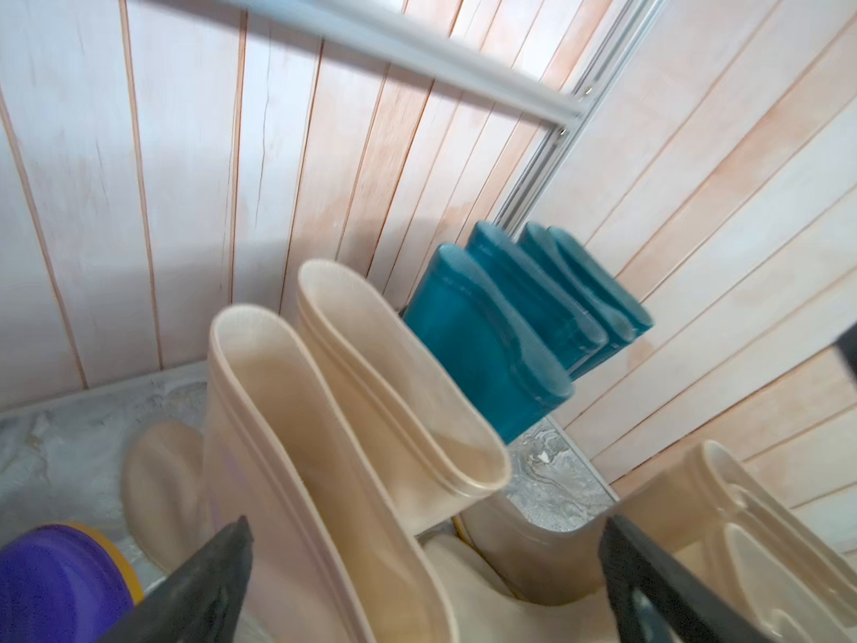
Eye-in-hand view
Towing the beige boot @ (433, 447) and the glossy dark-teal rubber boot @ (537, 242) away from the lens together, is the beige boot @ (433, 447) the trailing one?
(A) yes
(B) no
(A) yes
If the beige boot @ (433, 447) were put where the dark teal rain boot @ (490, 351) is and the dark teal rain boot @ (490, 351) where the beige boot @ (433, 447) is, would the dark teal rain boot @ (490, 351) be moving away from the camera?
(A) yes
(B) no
(B) no
